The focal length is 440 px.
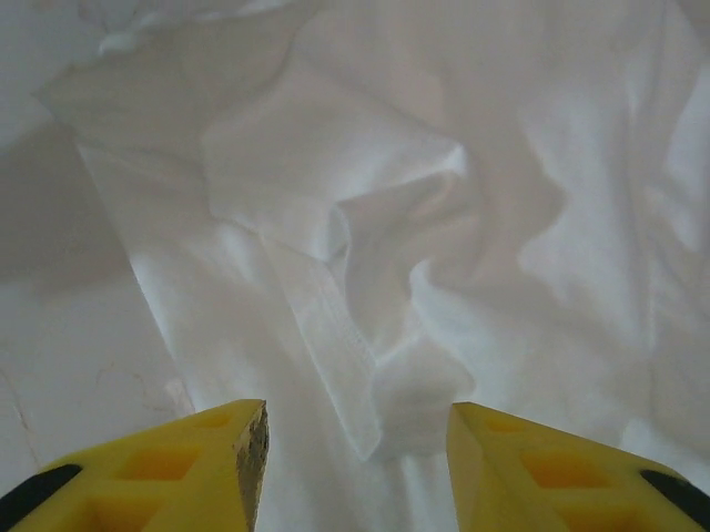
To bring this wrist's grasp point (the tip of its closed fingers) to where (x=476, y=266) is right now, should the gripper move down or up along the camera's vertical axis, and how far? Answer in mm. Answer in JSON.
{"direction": "up", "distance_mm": 33}

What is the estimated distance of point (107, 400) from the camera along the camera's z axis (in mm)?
169

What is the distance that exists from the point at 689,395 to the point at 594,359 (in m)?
0.03

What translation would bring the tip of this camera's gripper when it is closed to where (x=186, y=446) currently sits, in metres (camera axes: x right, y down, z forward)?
(-0.029, -0.004, -0.023)

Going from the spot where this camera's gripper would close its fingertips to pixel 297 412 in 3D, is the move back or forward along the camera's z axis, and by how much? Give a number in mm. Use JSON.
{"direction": "forward", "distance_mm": 62}

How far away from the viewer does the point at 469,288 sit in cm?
16.0

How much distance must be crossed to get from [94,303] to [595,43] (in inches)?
9.46

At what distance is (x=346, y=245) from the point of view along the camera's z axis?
0.17 m

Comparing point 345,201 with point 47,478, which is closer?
point 47,478

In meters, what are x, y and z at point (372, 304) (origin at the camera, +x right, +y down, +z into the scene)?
(0.007, 0.014, 0.164)

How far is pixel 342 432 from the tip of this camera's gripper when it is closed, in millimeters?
62

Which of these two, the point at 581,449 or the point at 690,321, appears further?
the point at 690,321

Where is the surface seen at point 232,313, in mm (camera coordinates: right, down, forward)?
(-48, 19, 172)

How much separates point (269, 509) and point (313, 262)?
0.09 meters

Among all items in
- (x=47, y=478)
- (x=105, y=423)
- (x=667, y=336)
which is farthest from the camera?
(x=105, y=423)

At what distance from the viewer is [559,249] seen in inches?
6.25

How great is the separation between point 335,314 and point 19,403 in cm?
13.5

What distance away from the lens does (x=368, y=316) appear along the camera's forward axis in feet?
0.53

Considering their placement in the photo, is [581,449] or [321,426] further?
[321,426]

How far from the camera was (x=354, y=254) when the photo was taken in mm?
172

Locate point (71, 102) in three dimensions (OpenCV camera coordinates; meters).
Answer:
(-0.147, -0.086, 0.226)

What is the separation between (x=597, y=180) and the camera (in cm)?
16.5

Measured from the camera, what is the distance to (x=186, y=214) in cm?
19.1

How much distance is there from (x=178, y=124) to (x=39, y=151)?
3.01 inches

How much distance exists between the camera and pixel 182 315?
0.17 meters

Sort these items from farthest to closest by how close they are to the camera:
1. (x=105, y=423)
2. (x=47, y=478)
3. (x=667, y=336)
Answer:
(x=105, y=423), (x=667, y=336), (x=47, y=478)

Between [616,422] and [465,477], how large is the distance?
0.281ft
